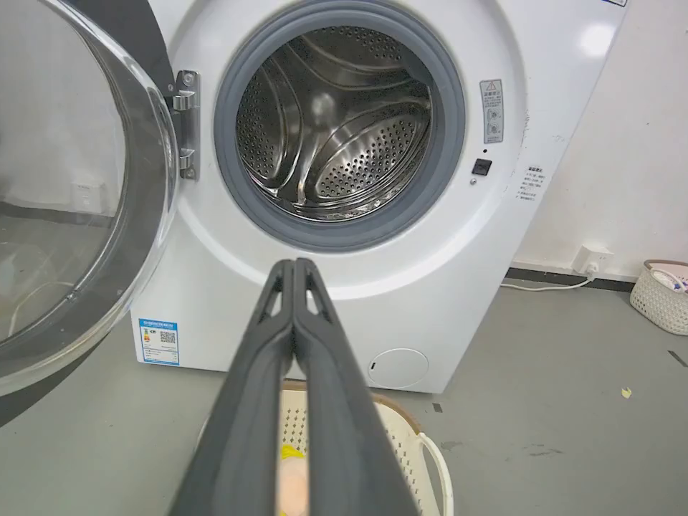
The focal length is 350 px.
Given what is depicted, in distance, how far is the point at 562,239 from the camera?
1225 mm

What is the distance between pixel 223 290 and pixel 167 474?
0.962ft

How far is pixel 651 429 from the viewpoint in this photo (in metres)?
0.811

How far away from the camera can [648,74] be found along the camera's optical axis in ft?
3.187

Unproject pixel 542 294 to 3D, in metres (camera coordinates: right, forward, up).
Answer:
(0.658, 1.240, -0.121)

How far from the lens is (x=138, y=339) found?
0.595m

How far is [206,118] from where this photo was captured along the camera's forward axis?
1.436 ft

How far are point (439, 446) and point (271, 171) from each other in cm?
69.6

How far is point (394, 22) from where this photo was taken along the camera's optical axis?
40.2 centimetres

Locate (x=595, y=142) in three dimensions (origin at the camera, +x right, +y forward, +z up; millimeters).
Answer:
(722, 1060, 334)

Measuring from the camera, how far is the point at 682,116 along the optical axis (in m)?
1.041

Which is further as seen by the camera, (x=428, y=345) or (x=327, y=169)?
(x=327, y=169)

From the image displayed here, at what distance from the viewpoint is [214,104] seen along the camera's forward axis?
0.432 m

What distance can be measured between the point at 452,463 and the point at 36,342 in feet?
2.162

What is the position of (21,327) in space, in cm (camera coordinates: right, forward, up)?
(-28.3, 26.9, -6.2)

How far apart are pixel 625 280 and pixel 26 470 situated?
1724mm

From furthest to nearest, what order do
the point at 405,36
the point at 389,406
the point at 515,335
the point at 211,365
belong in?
the point at 515,335, the point at 211,365, the point at 389,406, the point at 405,36

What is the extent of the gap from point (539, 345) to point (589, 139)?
60.7 cm

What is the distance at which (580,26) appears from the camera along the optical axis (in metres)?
0.413

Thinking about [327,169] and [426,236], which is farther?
[327,169]

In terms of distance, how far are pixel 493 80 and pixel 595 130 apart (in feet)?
2.621

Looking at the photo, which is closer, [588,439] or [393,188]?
[393,188]

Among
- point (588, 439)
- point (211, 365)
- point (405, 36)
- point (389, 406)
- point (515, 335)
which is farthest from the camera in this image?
point (515, 335)
